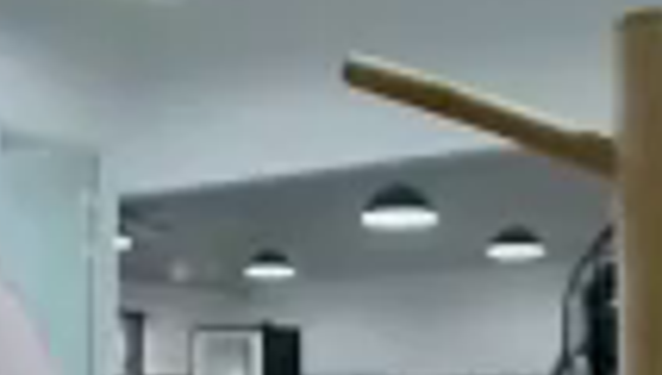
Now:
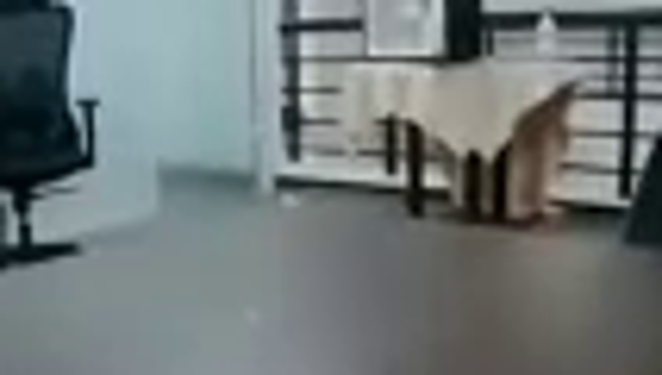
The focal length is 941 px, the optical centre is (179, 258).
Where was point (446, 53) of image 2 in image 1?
out of view
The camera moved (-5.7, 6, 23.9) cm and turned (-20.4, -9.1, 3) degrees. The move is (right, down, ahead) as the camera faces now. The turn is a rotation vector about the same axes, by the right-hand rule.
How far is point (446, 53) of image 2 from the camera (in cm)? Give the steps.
In image 1: out of view, so can't triangulate
Estimated depth ≈ 367.3 cm
